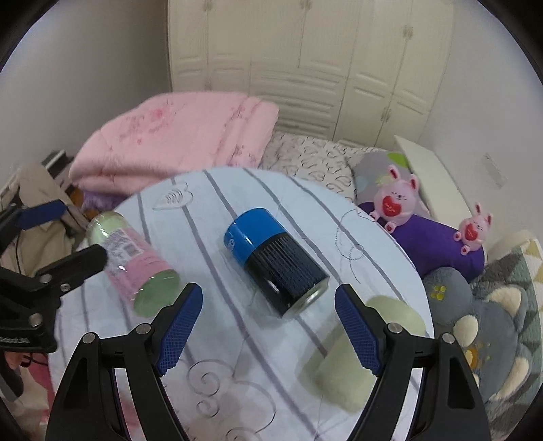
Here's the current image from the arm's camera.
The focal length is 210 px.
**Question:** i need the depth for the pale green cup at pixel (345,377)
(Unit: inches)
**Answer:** That's 5.1 in.

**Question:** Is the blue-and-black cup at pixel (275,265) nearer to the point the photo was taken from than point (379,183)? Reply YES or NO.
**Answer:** YES

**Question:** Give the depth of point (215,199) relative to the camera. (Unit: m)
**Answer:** I'd say 0.313 m.

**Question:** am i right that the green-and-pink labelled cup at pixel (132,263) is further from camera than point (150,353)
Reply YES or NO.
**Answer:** YES

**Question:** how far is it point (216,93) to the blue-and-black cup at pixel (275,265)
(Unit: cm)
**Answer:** That's roughly 135.8 cm.

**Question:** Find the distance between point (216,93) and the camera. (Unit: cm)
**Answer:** Looks like 111.6 cm.

